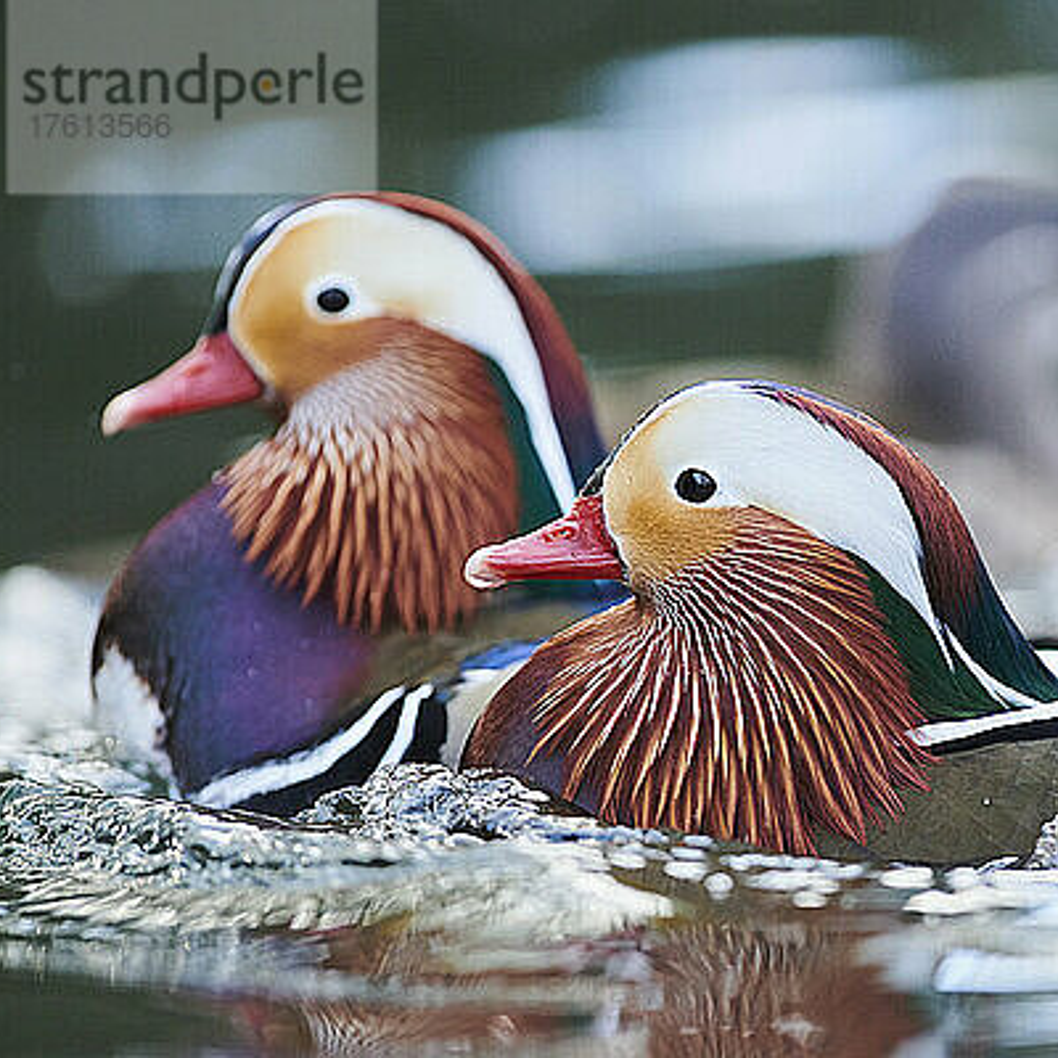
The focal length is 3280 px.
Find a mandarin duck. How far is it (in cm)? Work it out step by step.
Location: (342, 501)
Edges: (220, 802), (464, 215)
Size in the image = sqrt((464 - 220)**2 + (802 - 215)**2) = 636 px
Physical size ~ 12.5 cm
Depth = focal length * physical size / size in the image = 3280 * 12.5 / 636 = 64.5 cm
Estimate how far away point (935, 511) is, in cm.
56.3
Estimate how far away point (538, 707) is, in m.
0.579
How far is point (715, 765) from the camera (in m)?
0.564
